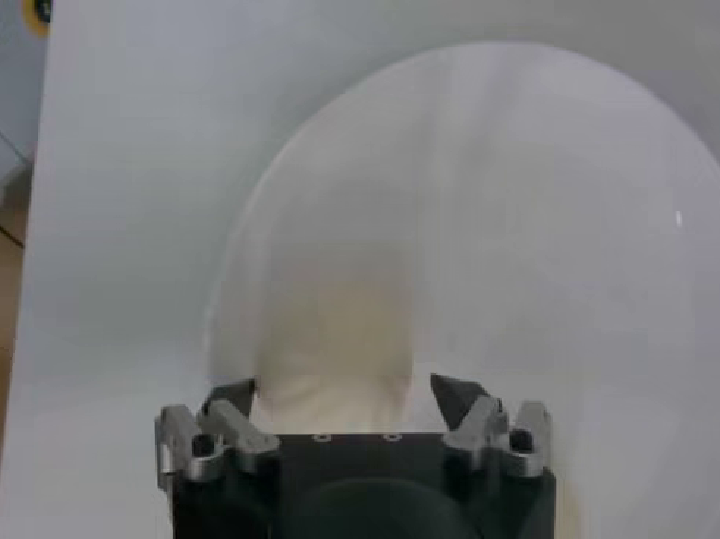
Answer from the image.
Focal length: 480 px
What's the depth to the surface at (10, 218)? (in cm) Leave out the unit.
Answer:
76.7
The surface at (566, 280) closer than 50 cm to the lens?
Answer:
yes
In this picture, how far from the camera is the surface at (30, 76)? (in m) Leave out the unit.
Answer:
0.673
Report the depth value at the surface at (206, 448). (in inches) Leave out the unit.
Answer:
5.9
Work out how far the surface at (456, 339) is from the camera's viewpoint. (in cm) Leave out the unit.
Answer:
26.7
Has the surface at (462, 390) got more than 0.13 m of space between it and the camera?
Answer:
yes
